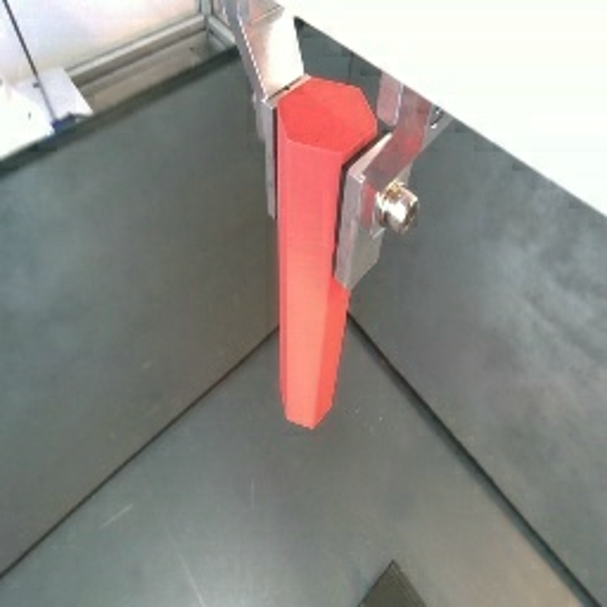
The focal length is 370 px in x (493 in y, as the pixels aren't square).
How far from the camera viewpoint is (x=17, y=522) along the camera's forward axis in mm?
308

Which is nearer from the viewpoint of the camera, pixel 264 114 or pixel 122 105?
pixel 264 114

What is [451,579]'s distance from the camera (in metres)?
0.32

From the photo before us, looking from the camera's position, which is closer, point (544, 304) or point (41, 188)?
point (41, 188)

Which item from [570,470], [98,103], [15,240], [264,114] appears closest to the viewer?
[264,114]

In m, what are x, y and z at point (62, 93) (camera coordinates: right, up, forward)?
(-0.384, 0.262, 0.604)

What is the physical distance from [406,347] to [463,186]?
0.14 metres

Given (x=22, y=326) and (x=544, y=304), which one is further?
(x=544, y=304)

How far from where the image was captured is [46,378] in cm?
31.0

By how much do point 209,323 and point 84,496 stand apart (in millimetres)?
162

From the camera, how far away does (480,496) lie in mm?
352

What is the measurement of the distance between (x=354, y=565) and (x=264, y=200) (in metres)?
0.28

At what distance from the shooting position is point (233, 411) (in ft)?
1.26

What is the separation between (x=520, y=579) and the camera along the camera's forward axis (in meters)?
0.32

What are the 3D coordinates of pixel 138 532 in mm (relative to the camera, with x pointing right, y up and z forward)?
(-141, -152, 329)

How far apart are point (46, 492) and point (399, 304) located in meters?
0.36

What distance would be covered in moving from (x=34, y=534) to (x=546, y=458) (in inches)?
17.67

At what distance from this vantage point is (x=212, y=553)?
1.063 feet

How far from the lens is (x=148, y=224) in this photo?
0.34 metres

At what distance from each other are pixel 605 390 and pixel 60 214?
46.9 cm

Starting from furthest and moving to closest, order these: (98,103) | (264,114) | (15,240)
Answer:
(98,103) > (15,240) > (264,114)

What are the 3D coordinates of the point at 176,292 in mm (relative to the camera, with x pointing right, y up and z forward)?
(-116, 10, 360)

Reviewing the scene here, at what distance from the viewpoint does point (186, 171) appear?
35.6cm
